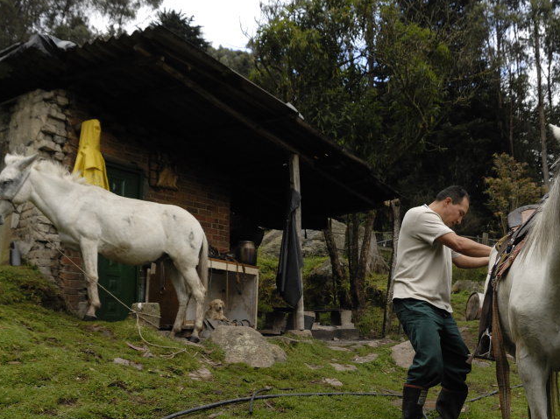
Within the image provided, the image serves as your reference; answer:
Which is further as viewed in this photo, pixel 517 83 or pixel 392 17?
pixel 517 83

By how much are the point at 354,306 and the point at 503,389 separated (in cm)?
1007

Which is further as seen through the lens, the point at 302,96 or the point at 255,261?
the point at 302,96

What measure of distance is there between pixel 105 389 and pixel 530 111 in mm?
26766

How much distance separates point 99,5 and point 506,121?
74.6 feet

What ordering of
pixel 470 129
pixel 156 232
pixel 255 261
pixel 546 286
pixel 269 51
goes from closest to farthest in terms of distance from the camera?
pixel 546 286, pixel 156 232, pixel 255 261, pixel 269 51, pixel 470 129

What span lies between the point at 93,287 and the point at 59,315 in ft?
1.55

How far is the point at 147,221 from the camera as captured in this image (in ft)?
22.1

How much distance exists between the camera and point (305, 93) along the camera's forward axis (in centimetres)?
1353

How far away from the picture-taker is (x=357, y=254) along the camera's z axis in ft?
44.6

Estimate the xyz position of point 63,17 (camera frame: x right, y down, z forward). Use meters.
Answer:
(-11.35, -10.17, 30.39)

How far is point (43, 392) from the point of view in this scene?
13.8 ft

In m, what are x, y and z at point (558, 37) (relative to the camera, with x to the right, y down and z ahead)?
(13.08, -8.12, 24.51)

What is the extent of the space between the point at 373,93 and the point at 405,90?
0.90 meters

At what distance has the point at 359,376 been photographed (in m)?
6.38

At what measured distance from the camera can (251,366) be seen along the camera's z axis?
5913 mm

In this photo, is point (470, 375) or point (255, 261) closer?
point (470, 375)

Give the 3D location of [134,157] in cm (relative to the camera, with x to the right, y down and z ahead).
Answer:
(-223, -79, 869)

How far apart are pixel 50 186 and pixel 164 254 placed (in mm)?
1509

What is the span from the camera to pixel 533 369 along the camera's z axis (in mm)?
2794

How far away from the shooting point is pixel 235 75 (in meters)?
7.07

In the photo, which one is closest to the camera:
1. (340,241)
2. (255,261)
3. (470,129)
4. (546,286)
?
(546,286)

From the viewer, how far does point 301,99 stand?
13.4 m
